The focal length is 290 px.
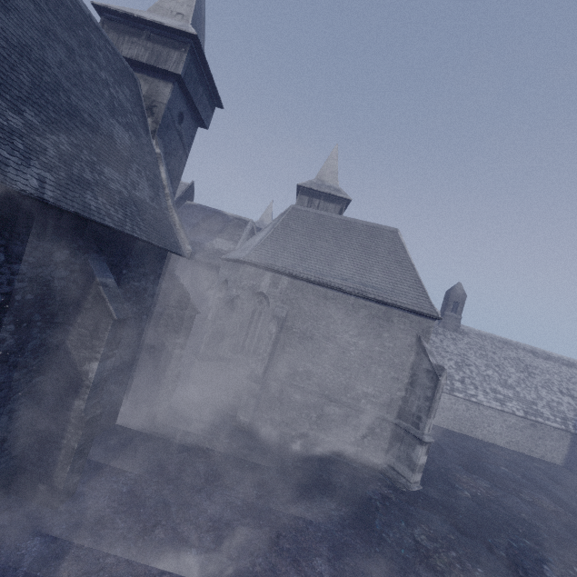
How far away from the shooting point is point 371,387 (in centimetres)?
1382

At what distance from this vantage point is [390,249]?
16300 mm

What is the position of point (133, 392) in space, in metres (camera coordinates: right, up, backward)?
(-6.13, -4.13, -11.48)

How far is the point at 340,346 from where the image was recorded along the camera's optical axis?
1430 centimetres

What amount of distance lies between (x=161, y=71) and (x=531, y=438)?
34.8m

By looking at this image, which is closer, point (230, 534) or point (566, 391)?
point (230, 534)

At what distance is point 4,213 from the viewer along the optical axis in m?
5.04

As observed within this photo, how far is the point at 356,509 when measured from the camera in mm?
10404

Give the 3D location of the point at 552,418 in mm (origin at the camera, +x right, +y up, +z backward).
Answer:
(21817, -10759, -24101)

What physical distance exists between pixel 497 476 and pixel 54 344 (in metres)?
23.0

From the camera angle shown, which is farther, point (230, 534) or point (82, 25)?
point (82, 25)

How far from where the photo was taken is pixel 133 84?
444 inches

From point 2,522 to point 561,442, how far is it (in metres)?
34.1

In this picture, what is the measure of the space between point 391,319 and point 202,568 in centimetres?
1116

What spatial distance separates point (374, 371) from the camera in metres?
13.9

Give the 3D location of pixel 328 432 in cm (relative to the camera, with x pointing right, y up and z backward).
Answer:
(192, -692, -1393)

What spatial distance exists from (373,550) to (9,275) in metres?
11.7

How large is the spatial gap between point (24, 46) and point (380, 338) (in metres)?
14.7

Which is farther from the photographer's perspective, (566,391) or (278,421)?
(566,391)

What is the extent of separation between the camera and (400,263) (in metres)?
15.6

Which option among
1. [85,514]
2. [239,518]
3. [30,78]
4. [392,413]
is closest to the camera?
[30,78]

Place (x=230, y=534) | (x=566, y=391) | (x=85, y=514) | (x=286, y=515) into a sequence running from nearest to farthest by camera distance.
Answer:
(x=85, y=514) → (x=230, y=534) → (x=286, y=515) → (x=566, y=391)

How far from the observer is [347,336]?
14.3 m
